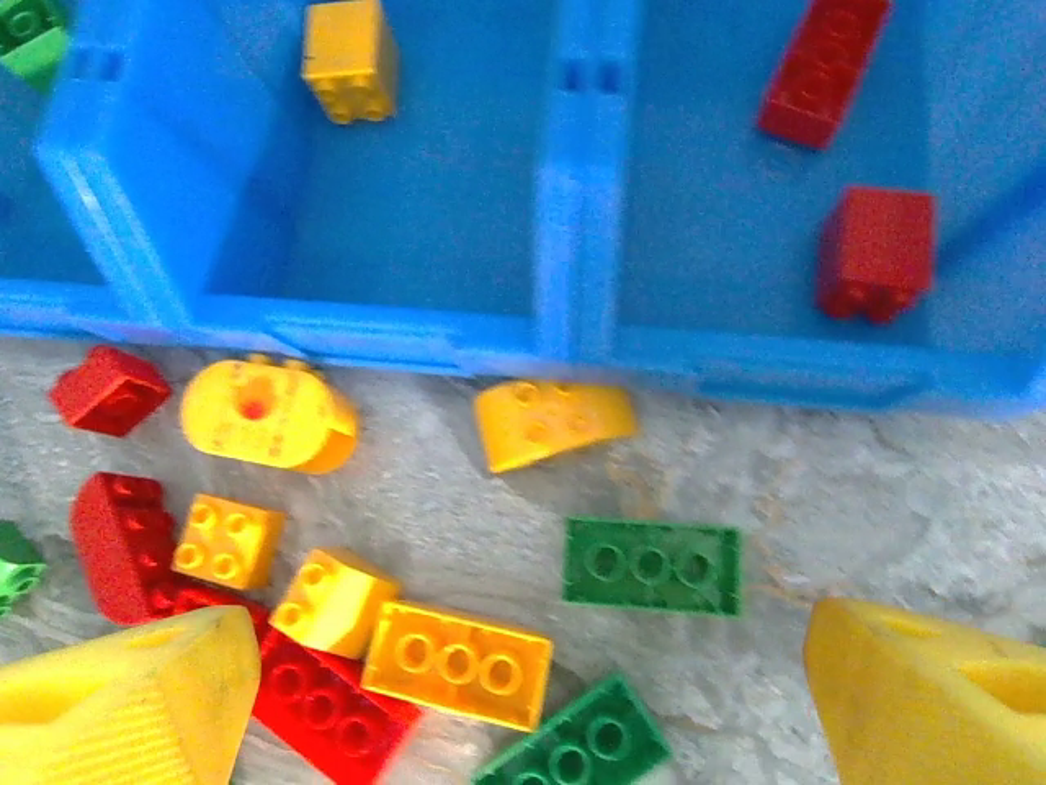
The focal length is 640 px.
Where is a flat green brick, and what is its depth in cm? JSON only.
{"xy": [651, 565], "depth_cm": 23.2}
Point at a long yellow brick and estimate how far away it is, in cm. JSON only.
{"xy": [458, 663], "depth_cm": 23.2}
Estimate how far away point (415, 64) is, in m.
0.312
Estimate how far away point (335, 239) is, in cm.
29.5
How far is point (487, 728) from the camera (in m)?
0.243
